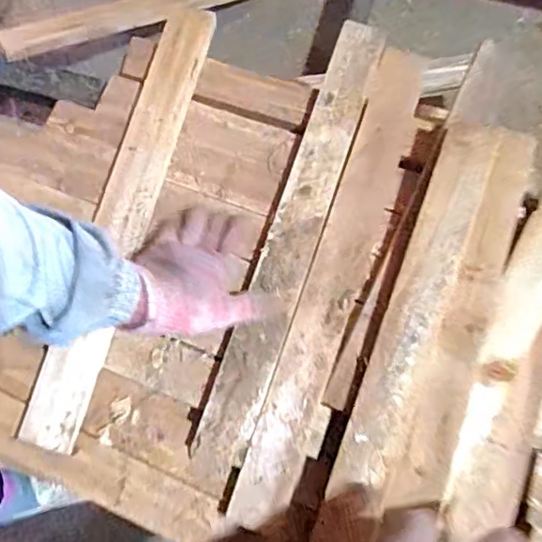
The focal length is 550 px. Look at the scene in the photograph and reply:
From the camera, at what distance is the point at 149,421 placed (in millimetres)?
546

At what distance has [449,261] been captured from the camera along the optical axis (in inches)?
20.94

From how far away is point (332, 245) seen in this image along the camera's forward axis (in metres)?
0.575

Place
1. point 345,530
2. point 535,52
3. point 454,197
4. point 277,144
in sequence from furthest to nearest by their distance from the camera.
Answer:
point 535,52 → point 277,144 → point 454,197 → point 345,530

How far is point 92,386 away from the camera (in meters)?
0.557

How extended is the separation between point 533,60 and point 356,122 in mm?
567

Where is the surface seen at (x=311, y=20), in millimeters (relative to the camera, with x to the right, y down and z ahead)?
(76, -467, 1029)

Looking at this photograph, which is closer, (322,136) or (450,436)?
(450,436)

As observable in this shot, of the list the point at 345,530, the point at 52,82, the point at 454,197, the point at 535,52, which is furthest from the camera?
the point at 535,52

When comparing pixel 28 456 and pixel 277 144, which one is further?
pixel 277 144

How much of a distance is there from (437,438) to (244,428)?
180 mm

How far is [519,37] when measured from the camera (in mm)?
992

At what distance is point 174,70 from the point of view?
627mm

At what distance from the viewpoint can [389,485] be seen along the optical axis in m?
0.501

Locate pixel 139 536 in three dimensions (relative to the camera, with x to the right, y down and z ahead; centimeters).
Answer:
(-18.4, 37.1, 77.4)

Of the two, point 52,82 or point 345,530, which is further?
point 52,82

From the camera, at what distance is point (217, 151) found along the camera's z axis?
0.627 m

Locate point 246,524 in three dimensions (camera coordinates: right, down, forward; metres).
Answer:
(-0.023, 0.234, 0.512)

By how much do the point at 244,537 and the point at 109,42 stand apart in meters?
0.845

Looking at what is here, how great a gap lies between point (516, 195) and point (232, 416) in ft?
1.184

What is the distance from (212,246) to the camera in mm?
519

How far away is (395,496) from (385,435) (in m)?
0.054

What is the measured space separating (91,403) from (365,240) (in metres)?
0.325
